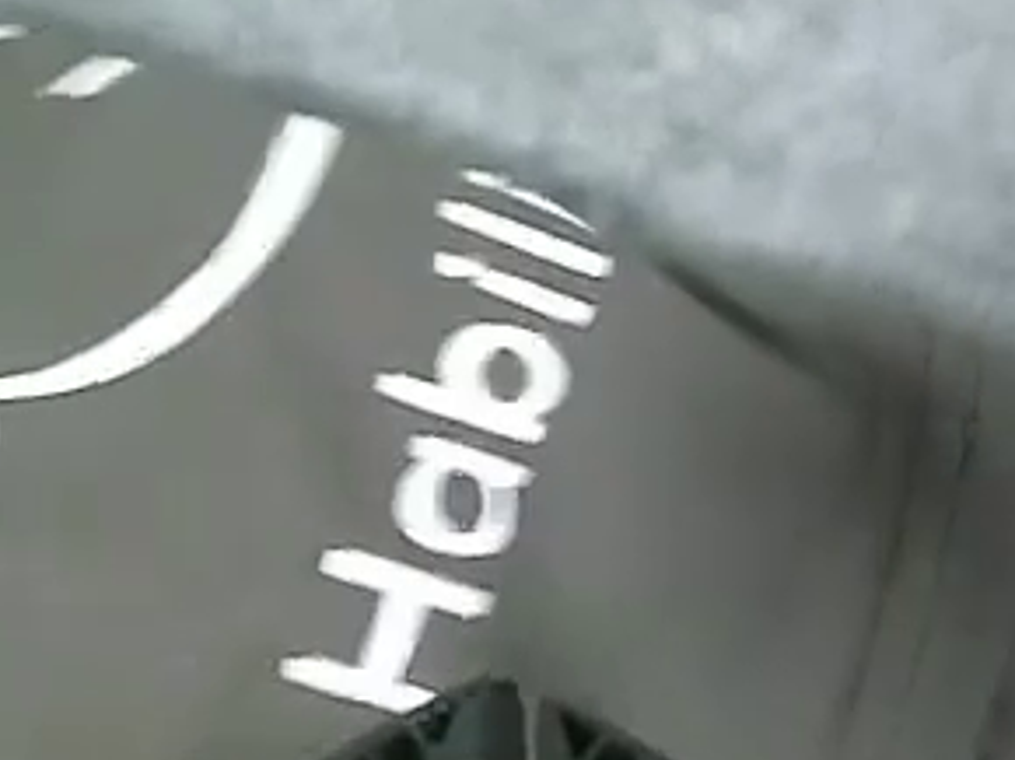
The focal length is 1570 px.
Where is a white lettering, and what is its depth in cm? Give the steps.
Location: (467, 478)
Endpoints: (396, 482), (517, 519)
Span in pixels = sqrt((517 - 396)**2 + (519 - 482)**2) = 127 px
Actual span ~ 1.6 cm
Depth = focal length * actual span / span in pixels = 1570 * 1.6 / 127 = 19.8 cm
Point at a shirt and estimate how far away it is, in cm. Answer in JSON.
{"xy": [8, 681], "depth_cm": 18.4}
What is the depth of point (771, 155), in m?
0.205
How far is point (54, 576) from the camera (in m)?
0.188
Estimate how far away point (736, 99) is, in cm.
20.4
